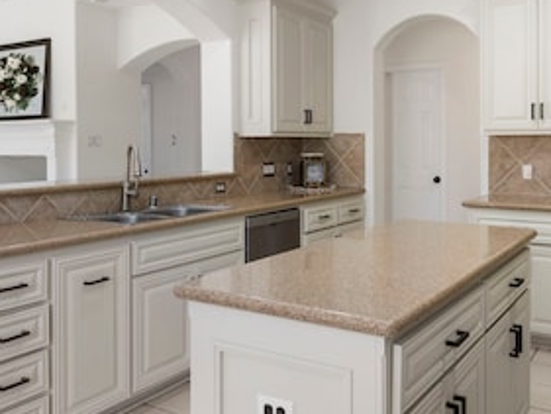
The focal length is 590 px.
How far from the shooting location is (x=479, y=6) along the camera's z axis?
3890 millimetres

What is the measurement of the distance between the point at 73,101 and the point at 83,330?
4046 mm

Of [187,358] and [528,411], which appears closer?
[528,411]

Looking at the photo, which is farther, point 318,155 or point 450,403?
point 318,155

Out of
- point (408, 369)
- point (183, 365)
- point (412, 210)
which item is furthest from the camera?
point (412, 210)

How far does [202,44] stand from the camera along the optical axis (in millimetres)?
4573

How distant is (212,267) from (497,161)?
227 centimetres

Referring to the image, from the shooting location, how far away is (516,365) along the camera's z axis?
240 cm

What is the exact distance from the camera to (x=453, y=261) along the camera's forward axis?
1.94 m

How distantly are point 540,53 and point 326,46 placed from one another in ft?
6.17

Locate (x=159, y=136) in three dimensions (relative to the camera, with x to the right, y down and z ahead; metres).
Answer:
(-1.58, -1.02, 8.42)

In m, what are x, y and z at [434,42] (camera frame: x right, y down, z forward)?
(1.61, -1.67, 5.65)

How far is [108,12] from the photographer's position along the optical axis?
6.52 m

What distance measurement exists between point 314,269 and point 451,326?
46 centimetres

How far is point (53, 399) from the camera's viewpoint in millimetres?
2733

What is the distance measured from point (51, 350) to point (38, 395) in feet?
0.59

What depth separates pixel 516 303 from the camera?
2.34 m

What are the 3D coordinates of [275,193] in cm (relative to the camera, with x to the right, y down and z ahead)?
(2, -13, 479)

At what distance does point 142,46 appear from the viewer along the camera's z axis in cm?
646

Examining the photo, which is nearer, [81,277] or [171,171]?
[81,277]

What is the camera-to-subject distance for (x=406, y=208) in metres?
6.05

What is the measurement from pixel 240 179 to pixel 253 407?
3.16 m

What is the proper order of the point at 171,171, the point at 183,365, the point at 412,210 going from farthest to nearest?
the point at 171,171 > the point at 412,210 > the point at 183,365
